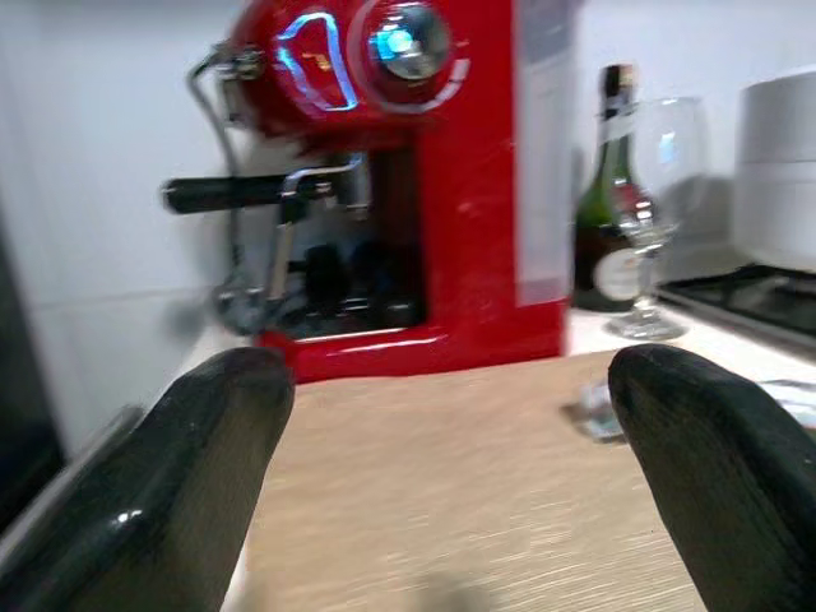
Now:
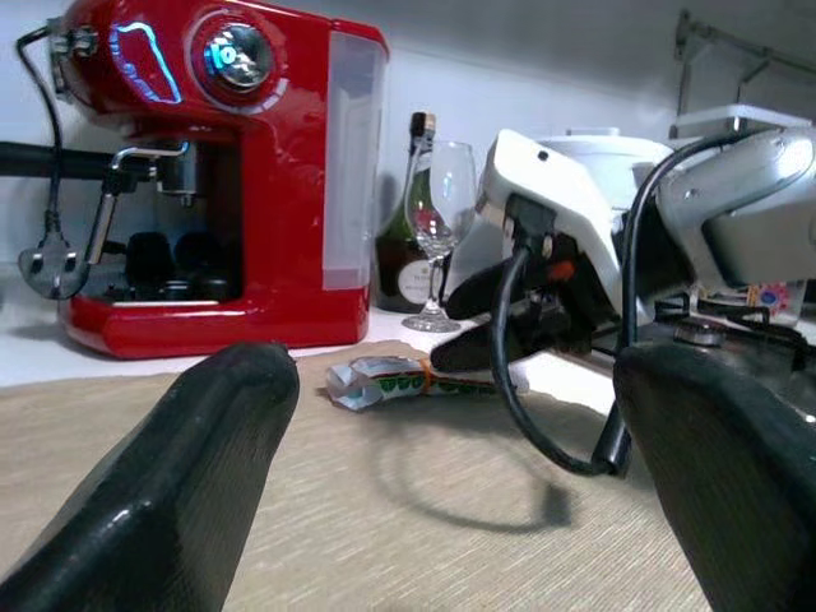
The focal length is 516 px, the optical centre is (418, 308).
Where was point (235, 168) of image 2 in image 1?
[410, 175]
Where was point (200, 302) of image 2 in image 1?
[384, 331]
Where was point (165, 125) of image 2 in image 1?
[334, 138]
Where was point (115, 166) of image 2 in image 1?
[287, 193]
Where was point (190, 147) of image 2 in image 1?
[361, 156]
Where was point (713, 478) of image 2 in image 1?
on the gripper
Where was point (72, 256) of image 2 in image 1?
[255, 292]
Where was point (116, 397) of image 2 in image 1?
[311, 458]
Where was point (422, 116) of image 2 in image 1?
[617, 70]
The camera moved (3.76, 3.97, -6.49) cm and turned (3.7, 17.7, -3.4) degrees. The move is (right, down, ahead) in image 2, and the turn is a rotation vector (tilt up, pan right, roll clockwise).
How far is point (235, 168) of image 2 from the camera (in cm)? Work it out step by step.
Same point in image 1: (410, 175)
Lens distortion: small
With the camera's turn undone = (410, 175) rotated by (-3.7, -17.7, 3.4) degrees = (253, 199)
Parallax in y = 199 - 168 = 31 px
Pixels from centre = 199 - 308 = -109 px
Depth = (focal length * move down - pixels from centre * move ahead) / parallax = (516 * 3.97 - (-109) * (-6.49)) / 31 = (2048.52 - 707.41) / 31 = 1341.11 / 31 = 43.3 cm
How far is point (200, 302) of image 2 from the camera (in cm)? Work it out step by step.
Same point in image 1: (384, 331)
Lens distortion: small
With the camera's turn undone = (384, 331) rotated by (-3.7, -17.7, 3.4) degrees = (212, 360)
Parallax in y = 360 - 302 = 58 px
Pixels from centre = 360 - 308 = 52 px
Depth = (focal length * move down - pixels from centre * move ahead) / parallax = (516 * 3.97 - 52 * (-6.49)) / 58 = (2048.52 - (-337.48)) / 58 = 2386 / 58 = 41.1 cm
